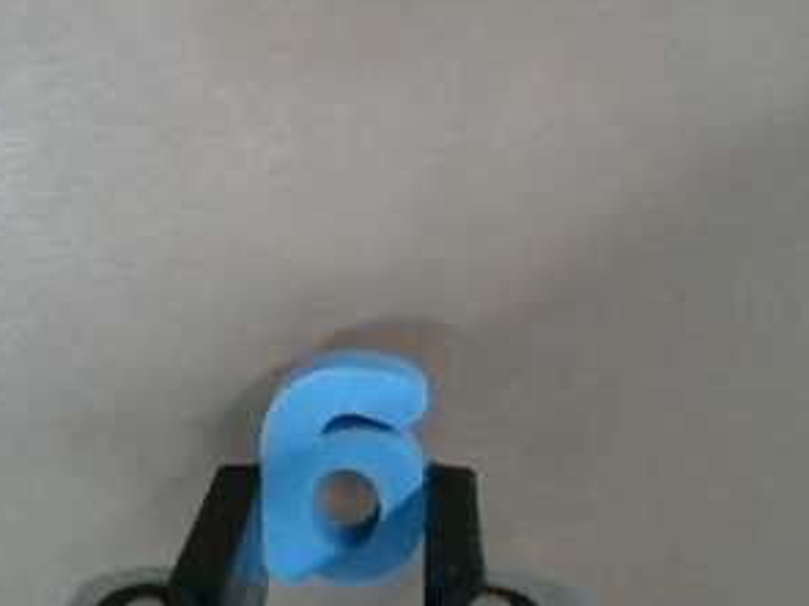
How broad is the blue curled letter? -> roughly 2.3 centimeters
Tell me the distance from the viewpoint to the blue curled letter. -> roughly 14.9 centimeters
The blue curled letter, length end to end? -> roughly 3.3 centimeters
